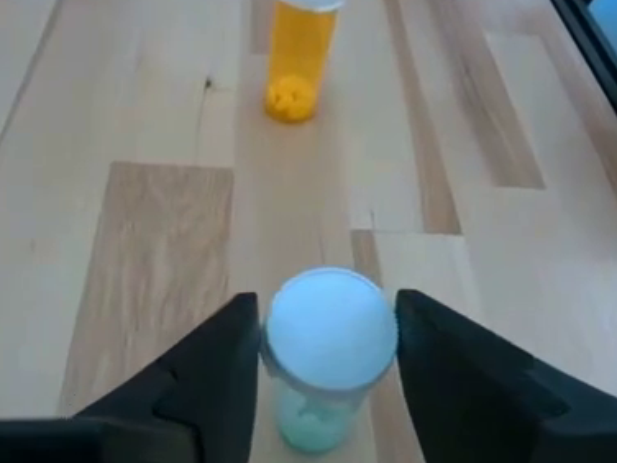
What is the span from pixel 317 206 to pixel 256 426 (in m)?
0.085

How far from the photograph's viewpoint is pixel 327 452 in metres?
0.151

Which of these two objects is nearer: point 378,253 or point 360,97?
point 378,253

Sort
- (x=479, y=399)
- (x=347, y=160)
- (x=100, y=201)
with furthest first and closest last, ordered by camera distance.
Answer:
(x=347, y=160) → (x=100, y=201) → (x=479, y=399)

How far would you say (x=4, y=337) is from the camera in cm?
15.3

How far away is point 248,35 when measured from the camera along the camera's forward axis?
258 mm

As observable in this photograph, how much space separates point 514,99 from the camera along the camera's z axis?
10.32 inches

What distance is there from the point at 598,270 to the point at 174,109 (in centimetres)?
17.9

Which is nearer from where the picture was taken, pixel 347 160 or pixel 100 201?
pixel 100 201

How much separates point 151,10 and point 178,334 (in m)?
0.173

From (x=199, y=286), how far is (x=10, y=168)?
0.282 ft

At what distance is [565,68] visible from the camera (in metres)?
0.284

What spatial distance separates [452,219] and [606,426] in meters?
0.156

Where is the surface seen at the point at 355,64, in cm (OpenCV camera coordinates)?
(2.2, -8.1, 25.8)

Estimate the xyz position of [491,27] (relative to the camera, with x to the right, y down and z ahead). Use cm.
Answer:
(10.1, -11.3, 29.8)

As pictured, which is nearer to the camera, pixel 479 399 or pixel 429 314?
pixel 479 399

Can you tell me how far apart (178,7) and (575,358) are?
0.233 metres

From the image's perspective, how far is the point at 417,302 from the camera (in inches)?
3.96

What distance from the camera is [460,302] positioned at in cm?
18.8

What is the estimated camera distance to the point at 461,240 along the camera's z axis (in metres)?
0.204

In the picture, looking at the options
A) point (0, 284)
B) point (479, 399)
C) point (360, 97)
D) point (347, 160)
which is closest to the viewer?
point (479, 399)

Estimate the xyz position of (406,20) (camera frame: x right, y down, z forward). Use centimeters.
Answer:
(5.2, -11.4, 28.8)

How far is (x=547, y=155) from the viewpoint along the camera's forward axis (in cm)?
24.1
